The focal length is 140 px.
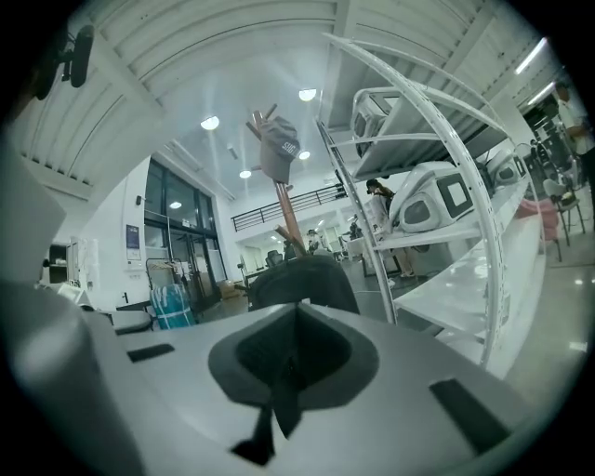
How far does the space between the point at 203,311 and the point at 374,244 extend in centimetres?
423.9

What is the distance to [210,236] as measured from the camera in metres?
4.959

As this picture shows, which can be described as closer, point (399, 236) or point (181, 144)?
point (399, 236)

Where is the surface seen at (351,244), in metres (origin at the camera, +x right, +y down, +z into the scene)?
(0.938, 0.148, 2.272)

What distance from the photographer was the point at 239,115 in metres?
2.943

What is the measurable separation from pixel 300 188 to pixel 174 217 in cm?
481.9

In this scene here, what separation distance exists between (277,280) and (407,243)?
479 mm

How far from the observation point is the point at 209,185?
505.1 centimetres

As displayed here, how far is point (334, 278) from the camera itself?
0.828 feet

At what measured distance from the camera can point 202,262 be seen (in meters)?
4.093

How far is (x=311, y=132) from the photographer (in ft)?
13.345

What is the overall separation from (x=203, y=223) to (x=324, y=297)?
18.819 ft

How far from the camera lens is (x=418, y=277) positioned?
146.4 centimetres

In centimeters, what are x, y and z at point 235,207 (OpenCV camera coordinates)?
(-281.5, -127.8, 612.8)

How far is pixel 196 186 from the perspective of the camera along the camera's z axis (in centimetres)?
459.4

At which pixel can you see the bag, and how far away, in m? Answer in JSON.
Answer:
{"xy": [303, 278], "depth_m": 0.309}

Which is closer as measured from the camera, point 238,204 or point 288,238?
point 288,238

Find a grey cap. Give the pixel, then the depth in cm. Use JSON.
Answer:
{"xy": [278, 149], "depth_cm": 38.2}

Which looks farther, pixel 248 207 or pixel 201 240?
pixel 248 207
